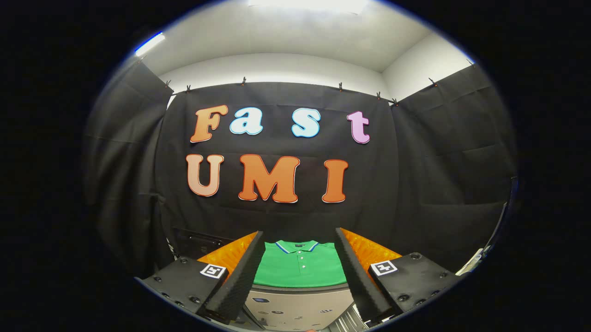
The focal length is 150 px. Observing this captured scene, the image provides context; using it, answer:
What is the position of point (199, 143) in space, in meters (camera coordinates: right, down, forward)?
(-0.755, -0.219, 0.923)

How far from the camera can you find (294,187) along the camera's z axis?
95.8 cm

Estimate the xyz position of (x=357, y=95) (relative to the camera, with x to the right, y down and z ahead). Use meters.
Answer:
(0.527, -0.766, 1.135)

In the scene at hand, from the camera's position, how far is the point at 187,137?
916 millimetres

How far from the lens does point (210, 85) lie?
1.081 metres

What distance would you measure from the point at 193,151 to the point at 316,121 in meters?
0.970

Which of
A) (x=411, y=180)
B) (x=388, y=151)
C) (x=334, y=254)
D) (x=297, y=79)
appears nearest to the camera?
(x=334, y=254)

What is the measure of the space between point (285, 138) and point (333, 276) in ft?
3.063

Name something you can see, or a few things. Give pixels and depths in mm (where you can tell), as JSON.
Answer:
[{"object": "green polo shirt", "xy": [300, 269], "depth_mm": 377}, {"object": "washing machine panel", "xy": [295, 306]}]

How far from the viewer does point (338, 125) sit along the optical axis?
104.6 centimetres

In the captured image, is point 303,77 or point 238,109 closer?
point 238,109

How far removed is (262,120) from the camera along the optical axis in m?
0.994

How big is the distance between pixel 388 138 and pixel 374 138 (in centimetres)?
16.2

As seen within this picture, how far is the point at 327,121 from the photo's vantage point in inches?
41.22

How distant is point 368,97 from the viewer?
3.764ft

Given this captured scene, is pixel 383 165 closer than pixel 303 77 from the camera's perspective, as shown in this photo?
Yes

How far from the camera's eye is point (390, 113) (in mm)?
1148

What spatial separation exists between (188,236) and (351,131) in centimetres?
132.2
